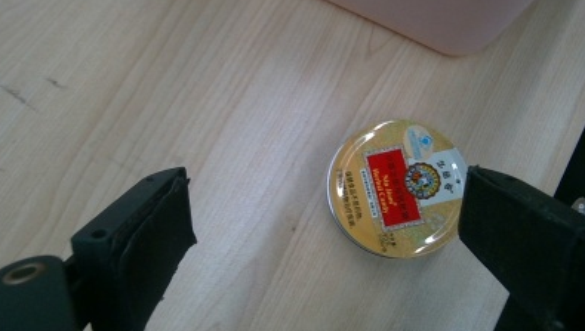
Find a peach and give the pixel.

not in the image

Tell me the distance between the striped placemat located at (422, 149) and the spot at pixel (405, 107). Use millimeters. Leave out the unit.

no striped placemat in this image

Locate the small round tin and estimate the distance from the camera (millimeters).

(396, 188), 159 mm

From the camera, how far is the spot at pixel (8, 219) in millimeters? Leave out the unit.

196

